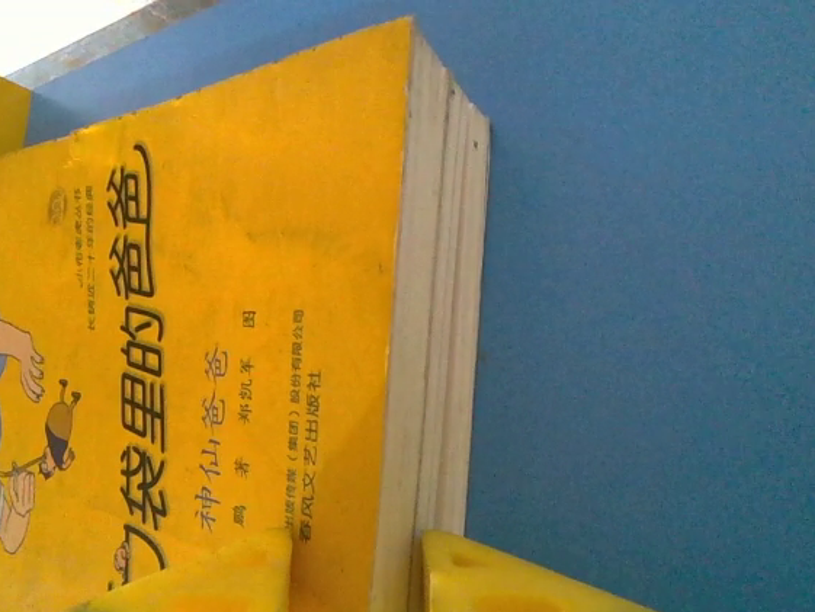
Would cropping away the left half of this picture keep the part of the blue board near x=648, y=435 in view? Yes.
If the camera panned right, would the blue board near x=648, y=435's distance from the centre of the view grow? No.
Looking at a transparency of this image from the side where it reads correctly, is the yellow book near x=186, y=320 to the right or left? Left.
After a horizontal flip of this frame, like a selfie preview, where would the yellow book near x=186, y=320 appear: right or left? Right.
